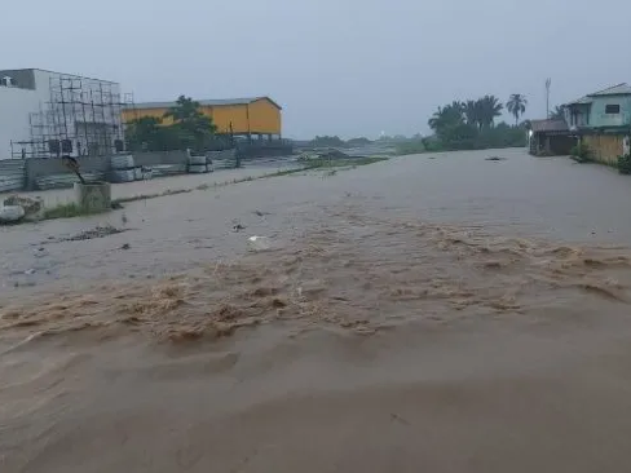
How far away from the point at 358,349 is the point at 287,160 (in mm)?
50289

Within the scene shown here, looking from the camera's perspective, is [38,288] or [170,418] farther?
[38,288]

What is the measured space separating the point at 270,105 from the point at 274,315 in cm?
6151

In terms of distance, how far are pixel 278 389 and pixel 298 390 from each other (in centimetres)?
14

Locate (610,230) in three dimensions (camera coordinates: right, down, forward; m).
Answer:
(5.16, -0.10, 9.90)

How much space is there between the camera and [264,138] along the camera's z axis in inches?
2593

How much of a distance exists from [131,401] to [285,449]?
132 cm

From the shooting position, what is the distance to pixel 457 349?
182 inches

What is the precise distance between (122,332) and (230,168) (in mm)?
41099

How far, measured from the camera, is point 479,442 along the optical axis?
3205 millimetres

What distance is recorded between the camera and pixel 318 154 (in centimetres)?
6286

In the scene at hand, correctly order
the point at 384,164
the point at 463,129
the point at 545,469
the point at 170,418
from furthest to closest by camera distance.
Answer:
the point at 463,129, the point at 384,164, the point at 170,418, the point at 545,469

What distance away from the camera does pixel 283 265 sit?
8.13 meters

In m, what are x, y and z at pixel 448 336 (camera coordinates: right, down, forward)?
(1.14, 0.86, 4.93)

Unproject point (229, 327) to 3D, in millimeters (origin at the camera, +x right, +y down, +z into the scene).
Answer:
(-791, 843, 5433)

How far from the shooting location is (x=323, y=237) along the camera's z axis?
10.7m

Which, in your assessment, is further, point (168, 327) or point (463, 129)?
point (463, 129)

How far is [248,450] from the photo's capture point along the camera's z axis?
333 centimetres

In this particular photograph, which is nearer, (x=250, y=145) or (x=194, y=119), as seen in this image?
(x=194, y=119)

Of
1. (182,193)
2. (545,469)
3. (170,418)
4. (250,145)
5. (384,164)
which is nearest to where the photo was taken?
(545,469)

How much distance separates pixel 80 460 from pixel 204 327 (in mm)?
2149

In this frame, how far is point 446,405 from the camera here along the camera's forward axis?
3.70m

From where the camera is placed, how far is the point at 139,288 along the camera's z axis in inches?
286
